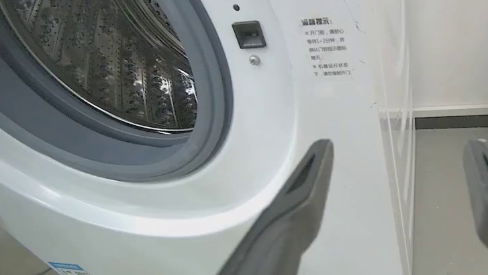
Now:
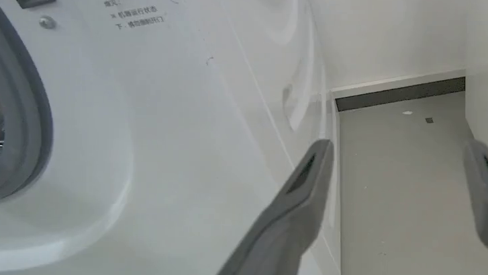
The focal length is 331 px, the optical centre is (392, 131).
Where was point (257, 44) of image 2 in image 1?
[389, 82]
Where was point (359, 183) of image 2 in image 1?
[431, 202]
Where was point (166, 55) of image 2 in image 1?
[342, 97]
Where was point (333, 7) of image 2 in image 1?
[429, 35]
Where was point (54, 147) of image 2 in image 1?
[225, 148]
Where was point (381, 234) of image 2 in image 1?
[450, 255]
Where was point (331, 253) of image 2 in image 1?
[409, 266]
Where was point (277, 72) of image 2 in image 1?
[396, 104]
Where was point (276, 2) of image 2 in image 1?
[396, 39]
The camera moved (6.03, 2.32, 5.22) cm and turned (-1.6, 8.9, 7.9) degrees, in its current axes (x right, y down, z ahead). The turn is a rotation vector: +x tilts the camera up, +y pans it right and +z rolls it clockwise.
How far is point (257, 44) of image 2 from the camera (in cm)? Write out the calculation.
Same point in image 1: (389, 82)
Lens distortion: small
With the camera's turn undone = (389, 82) rotated by (1.6, -8.9, -7.9) degrees = (330, 76)
Shift in x = 330 - 257 = 73 px
Pixels from centre = 330 - 392 = -62 px
Depth = (focal length * move right - pixels from centre * move ahead) / shift = (331 * 6.03 - (-62) * 5.22) / 73 = (1995.93 - (-323.64)) / 73 = 2319.57 / 73 = 31.8 cm
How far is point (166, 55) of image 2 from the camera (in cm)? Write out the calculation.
Same point in image 1: (342, 97)
Lens distortion: small
With the camera's turn undone = (342, 97) rotated by (1.6, -8.9, -7.9) degrees = (283, 97)
Shift in x = 283 - 166 = 117 px
Pixels from centre = 283 - 392 = -109 px
Depth = (focal length * move right - pixels from centre * move ahead) / shift = (331 * 6.03 - (-109) * 5.22) / 117 = (1995.93 - (-568.98)) / 117 = 2564.91 / 117 = 21.9 cm
